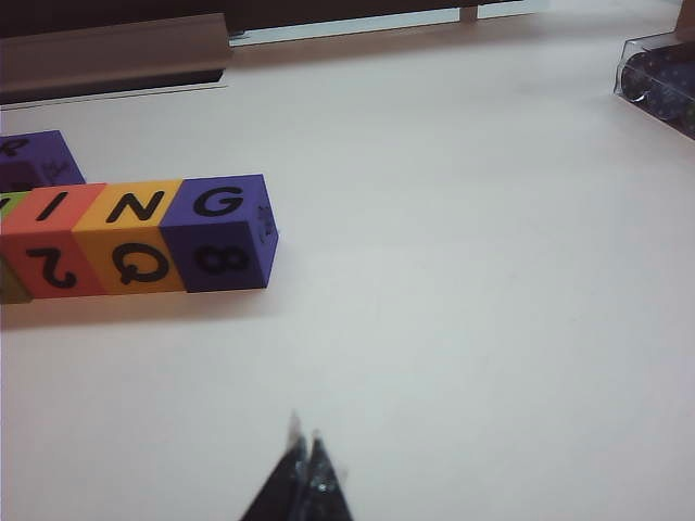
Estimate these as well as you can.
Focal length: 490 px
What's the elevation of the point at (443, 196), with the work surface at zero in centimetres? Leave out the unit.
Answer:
0.0
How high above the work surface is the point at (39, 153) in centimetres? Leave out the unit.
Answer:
4.8
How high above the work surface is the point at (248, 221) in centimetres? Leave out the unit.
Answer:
4.9
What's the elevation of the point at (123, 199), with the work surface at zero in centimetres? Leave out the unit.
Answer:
4.9
